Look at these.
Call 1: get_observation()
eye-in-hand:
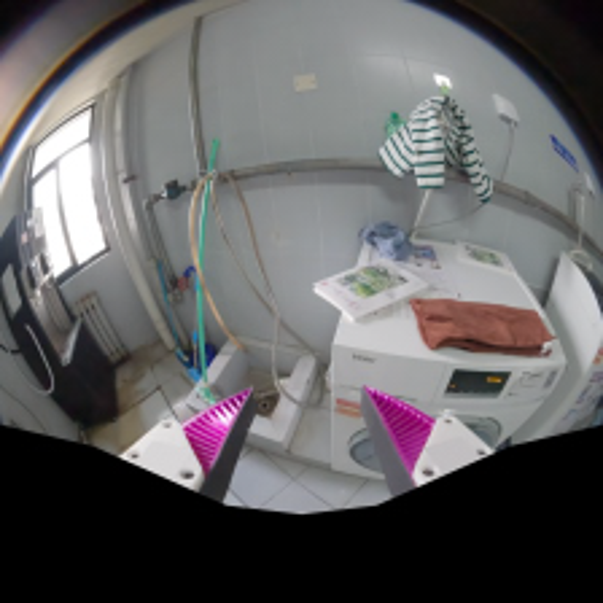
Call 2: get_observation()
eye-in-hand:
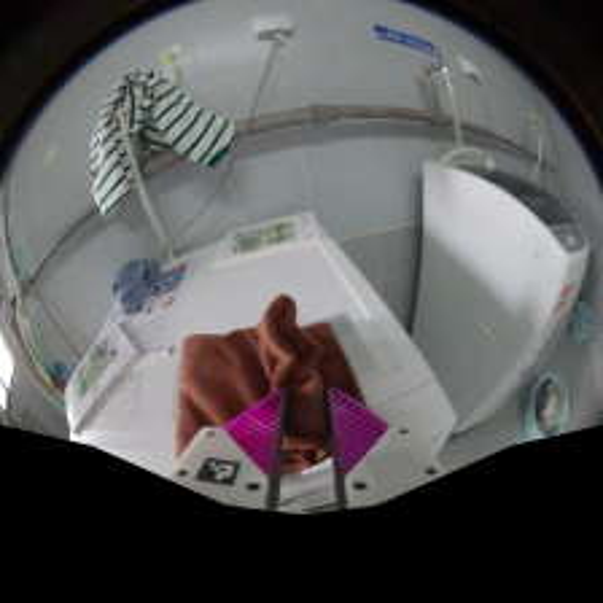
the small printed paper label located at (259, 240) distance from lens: 51.7 cm.
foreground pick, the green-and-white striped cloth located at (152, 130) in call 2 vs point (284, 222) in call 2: The green-and-white striped cloth located at (152, 130) in call 2.
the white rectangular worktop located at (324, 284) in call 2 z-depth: 36.4 cm.
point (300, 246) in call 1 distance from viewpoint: 100.9 cm.
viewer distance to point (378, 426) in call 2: 9.9 cm.
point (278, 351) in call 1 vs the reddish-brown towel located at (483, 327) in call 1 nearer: The reddish-brown towel located at (483, 327) in call 1.
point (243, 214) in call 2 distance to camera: 60.4 cm.
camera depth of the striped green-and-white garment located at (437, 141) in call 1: 43.3 cm.
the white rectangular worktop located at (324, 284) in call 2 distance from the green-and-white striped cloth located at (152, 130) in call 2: 50.9 cm.
